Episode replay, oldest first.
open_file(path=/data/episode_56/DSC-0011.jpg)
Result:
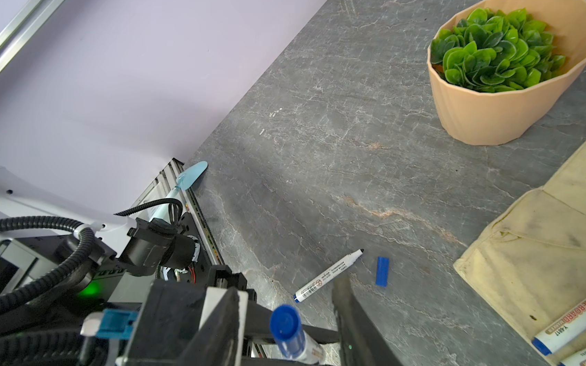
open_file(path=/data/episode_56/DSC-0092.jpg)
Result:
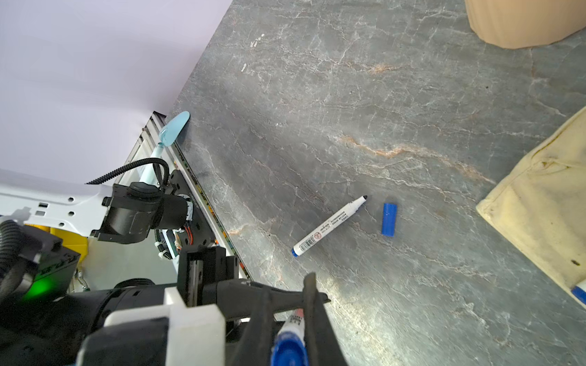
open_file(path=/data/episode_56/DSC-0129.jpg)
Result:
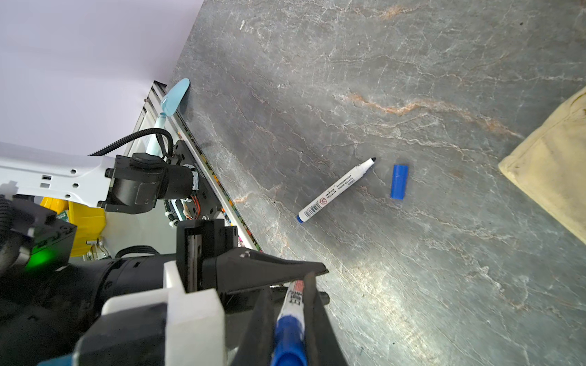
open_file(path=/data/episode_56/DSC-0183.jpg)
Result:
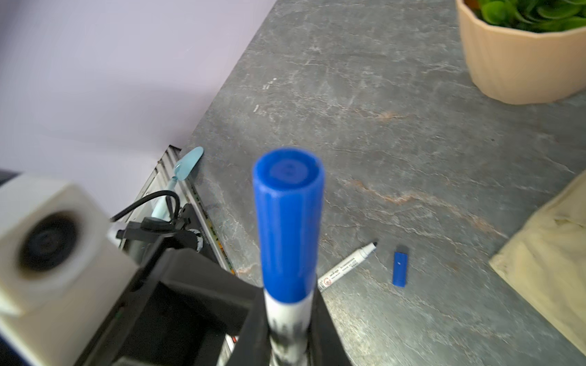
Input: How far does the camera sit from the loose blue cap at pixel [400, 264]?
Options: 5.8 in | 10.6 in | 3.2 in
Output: 10.6 in
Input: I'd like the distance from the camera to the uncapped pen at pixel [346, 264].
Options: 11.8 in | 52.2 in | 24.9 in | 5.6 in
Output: 11.8 in
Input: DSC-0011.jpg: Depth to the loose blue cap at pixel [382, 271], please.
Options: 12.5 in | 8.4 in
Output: 12.5 in
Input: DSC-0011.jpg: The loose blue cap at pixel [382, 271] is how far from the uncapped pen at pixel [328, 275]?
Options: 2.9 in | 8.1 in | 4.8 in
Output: 2.9 in
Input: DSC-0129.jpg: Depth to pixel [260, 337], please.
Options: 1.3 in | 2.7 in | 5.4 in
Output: 2.7 in
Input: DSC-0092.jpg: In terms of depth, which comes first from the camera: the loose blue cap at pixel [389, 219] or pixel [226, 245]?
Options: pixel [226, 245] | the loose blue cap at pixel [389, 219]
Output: the loose blue cap at pixel [389, 219]
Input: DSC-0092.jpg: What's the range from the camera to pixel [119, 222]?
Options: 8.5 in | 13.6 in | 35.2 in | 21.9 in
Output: 13.6 in
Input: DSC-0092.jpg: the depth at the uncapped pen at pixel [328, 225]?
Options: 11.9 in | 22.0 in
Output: 11.9 in
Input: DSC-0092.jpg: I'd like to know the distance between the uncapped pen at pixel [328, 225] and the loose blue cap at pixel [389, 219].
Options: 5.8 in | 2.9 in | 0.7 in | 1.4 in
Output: 2.9 in
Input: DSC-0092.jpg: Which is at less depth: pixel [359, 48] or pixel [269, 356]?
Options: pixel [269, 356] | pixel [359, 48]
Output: pixel [269, 356]
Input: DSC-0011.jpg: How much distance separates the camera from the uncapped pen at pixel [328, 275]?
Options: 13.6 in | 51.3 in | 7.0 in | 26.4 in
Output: 13.6 in
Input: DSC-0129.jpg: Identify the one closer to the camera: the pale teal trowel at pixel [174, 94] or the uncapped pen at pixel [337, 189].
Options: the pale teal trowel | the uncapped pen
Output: the uncapped pen
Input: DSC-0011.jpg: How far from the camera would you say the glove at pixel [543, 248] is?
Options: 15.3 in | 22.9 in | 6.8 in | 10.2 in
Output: 10.2 in
